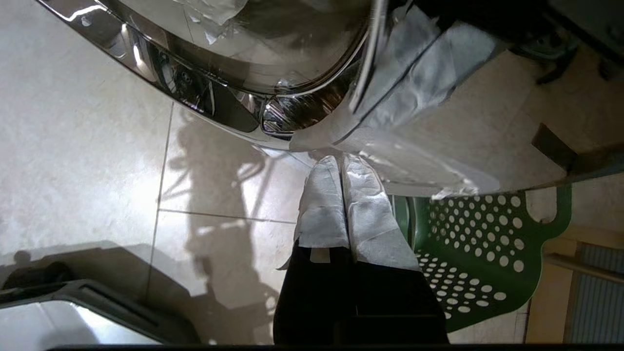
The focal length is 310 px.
(1) What's the depth of point 81,227 in this frame?
Options: 2939 mm | 647 mm | 1071 mm | 1774 mm
Solution: 647 mm
(2) Is the camera closer to point 283,250 than to point 522,232?
Options: No | Yes
Solution: No
(3) Give the depth of point 20,34 relative to the camera.
Options: 622 mm | 1236 mm
Solution: 622 mm
(4) Estimate depth: point 178,242.
Options: 5341 mm | 1372 mm | 2707 mm | 695 mm
Solution: 695 mm
(5) What's the depth to point 42,50?
Options: 1754 mm | 2926 mm | 631 mm | 1052 mm
Solution: 631 mm
